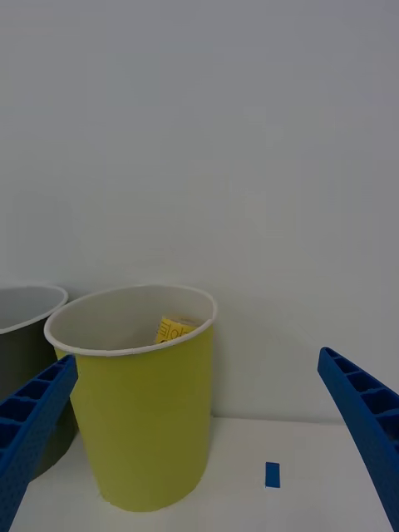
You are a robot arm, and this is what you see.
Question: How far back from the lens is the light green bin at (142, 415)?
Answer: 0.335 meters

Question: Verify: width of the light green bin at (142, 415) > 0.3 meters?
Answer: no

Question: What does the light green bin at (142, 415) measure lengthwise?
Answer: 0.280 meters

